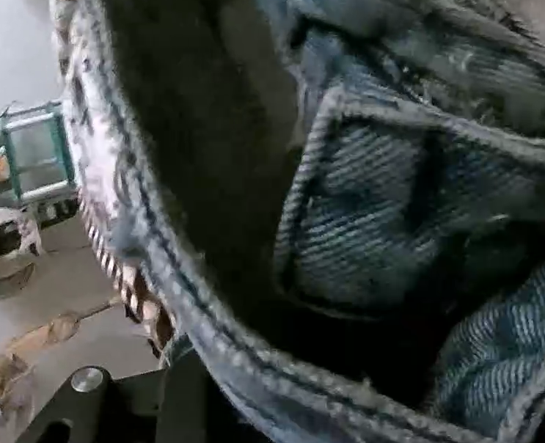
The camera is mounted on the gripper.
Can you tell how far the spot at pixel [58, 209] is from the camera? Report lengths in m. No need to be exact. Just the number.
Answer: 1.9
Can you tell how far the spot at pixel [72, 274] is from the camera? Report lengths in m. No need to be exact. Just the number.
Answer: 2.1
Can you tell how far the spot at pixel [28, 250] is from the camera? Report lengths in m. No need to be exact. Just the number.
Answer: 1.9
Can you tell how far the spot at pixel [56, 324] is from the camera? Report lengths in m. No need to be exact. Just the number.
Answer: 2.0
Can you tell how far the spot at pixel [23, 312] is from the camera? Report lengths in m. No need to be exact. Just the number.
Answer: 1.9
Estimate the true distance between the spot at pixel [72, 274] and the spot at pixel [359, 226]. Report lengths in m. No need to be exact. Just the number.
Answer: 2.3
Taking depth into account, what's the distance between the spot at pixel [28, 250] and the spot at pixel [321, 175]? Report lengths in m. No need to be exact. Just the number.
Answer: 2.2
